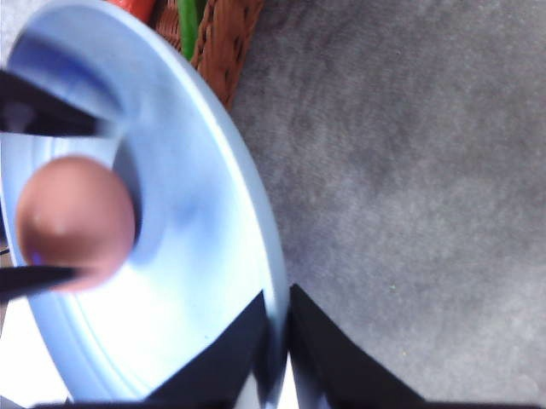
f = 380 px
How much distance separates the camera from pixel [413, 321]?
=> Its depth is about 20.8 cm.
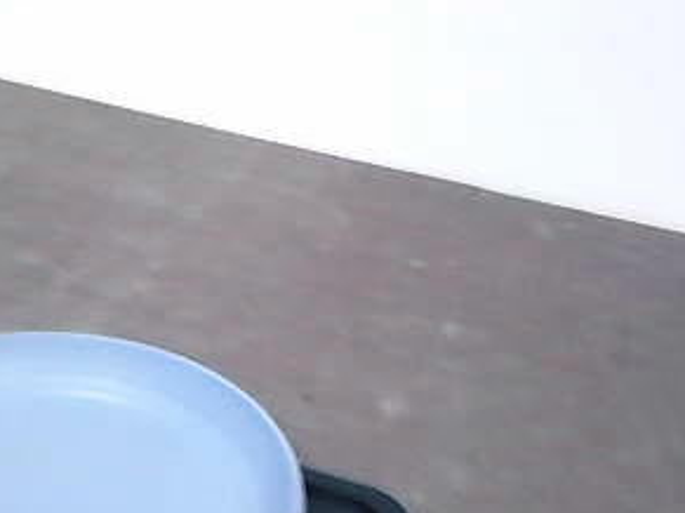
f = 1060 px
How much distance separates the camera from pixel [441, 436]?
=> Its depth is about 49.1 cm.
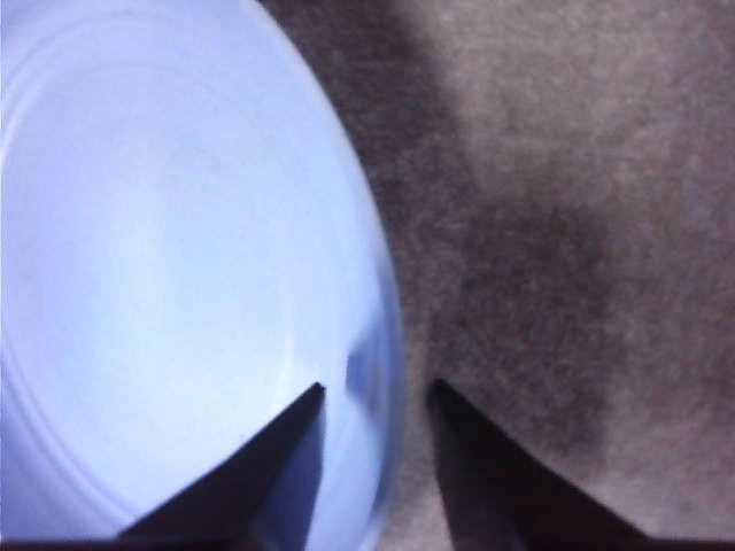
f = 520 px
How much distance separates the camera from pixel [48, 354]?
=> Its depth is about 18.1 cm.
